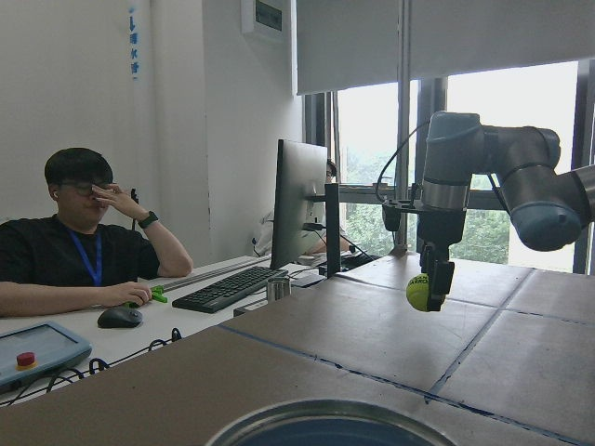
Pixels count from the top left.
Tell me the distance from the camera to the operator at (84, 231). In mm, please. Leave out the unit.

1370

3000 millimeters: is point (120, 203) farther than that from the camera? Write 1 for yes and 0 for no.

0

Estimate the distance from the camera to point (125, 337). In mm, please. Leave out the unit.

982

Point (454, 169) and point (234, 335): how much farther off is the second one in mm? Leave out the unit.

117

